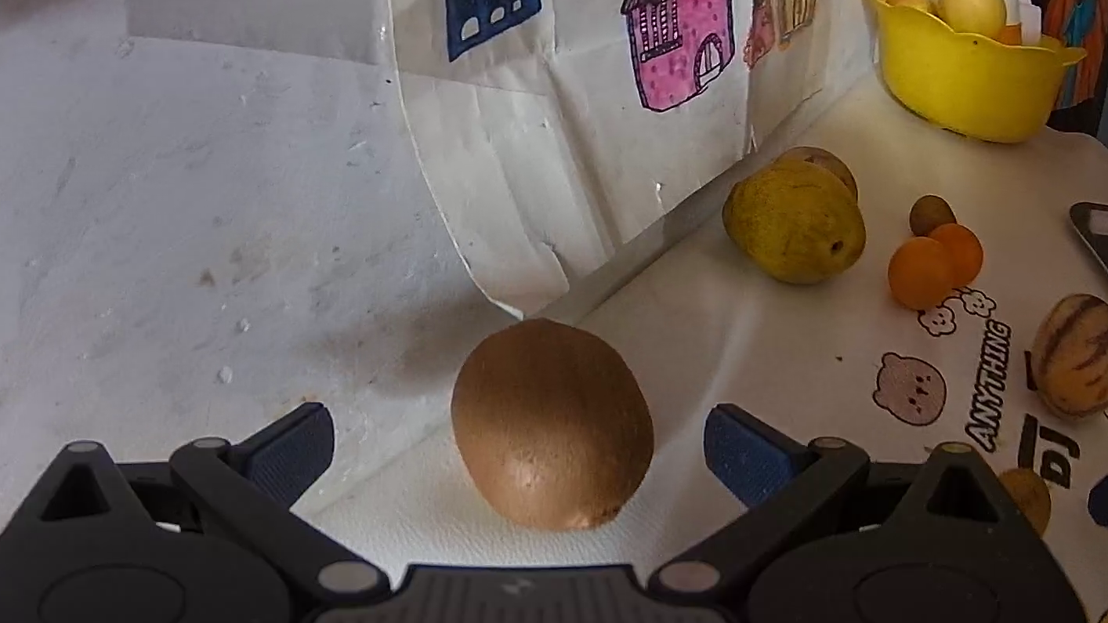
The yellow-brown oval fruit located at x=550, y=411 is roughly 0.052 meters across.
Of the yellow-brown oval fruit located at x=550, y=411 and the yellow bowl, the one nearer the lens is the yellow-brown oval fruit.
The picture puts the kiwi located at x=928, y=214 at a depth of 0.255 meters.
